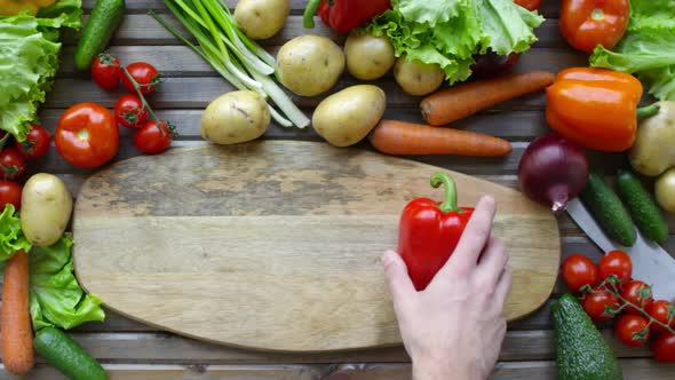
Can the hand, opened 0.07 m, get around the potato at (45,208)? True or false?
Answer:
True
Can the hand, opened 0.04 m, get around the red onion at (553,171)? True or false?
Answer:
False
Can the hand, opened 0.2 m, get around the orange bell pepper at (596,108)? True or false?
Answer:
True
